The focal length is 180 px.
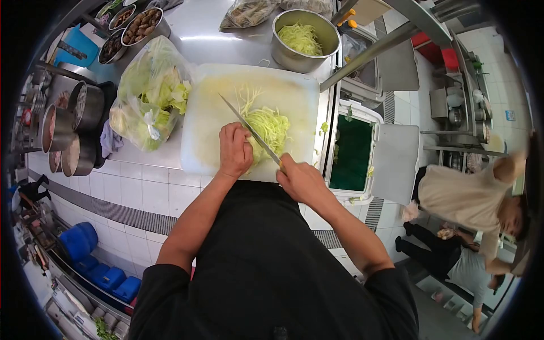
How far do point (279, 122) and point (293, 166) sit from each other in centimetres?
16.6

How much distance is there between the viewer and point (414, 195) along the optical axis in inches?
29.93

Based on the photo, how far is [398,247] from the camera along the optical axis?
1.716 meters

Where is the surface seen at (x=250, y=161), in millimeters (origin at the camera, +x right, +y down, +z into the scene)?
(-54, -34, 410)

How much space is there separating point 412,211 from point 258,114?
6.593 feet

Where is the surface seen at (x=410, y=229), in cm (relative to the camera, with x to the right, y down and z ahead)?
(174.2, 67.8, 162.0)

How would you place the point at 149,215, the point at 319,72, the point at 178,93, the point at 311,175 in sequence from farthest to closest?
the point at 149,215 > the point at 319,72 > the point at 178,93 > the point at 311,175

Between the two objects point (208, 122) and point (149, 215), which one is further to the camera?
point (149, 215)

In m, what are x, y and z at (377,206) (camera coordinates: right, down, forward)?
(1.135, 0.338, 1.637)

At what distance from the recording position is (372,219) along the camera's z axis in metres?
1.677

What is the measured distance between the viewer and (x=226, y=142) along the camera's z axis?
0.394 m

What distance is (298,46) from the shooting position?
43.6 cm

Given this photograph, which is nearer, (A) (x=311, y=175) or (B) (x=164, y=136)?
(A) (x=311, y=175)

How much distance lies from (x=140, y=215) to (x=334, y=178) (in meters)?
1.717

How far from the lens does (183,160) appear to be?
0.470 m

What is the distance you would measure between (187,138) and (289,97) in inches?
12.71

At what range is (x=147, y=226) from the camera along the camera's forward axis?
1.323 m

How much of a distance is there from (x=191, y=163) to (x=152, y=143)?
0.135 m

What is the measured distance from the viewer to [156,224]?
136.7 cm

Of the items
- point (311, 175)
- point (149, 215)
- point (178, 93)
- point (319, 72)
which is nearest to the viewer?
point (311, 175)

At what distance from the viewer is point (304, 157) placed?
1.693 feet

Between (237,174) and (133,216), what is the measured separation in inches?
63.57

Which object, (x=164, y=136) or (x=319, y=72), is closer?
(x=164, y=136)
